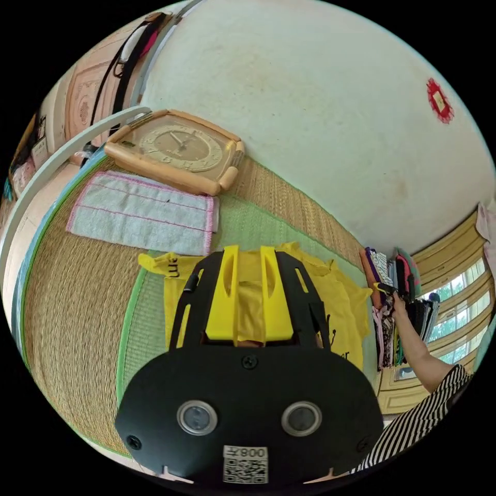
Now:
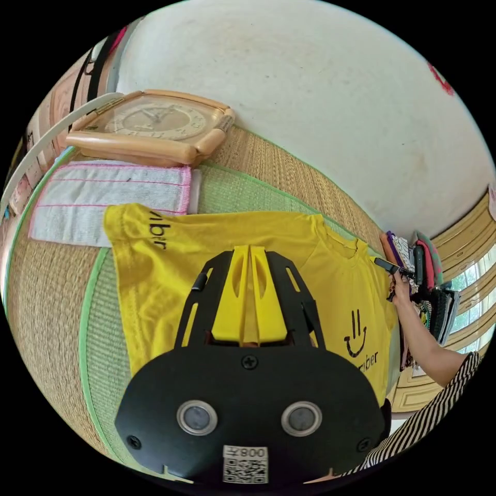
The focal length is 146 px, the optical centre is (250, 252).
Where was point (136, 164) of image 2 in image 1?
[172, 188]
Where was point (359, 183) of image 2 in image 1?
[342, 206]
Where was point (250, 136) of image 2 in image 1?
[254, 165]
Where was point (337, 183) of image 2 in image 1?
[322, 205]
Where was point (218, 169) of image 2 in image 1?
[230, 196]
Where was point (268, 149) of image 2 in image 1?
[268, 177]
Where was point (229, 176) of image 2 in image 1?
[237, 203]
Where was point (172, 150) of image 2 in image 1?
[203, 185]
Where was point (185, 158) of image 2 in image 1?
[212, 193]
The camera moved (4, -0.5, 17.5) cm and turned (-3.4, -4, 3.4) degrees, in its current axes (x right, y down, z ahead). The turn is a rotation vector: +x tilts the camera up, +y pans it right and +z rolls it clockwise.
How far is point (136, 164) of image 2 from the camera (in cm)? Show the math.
Match in image 1: (172, 188)
Lens distortion: too large to triangulate
Depth by eye ≈ 26.9 cm
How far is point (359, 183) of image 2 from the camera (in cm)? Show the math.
Match in image 1: (342, 206)
Lens distortion: too large to triangulate
Depth by eye ≈ 79.5 cm
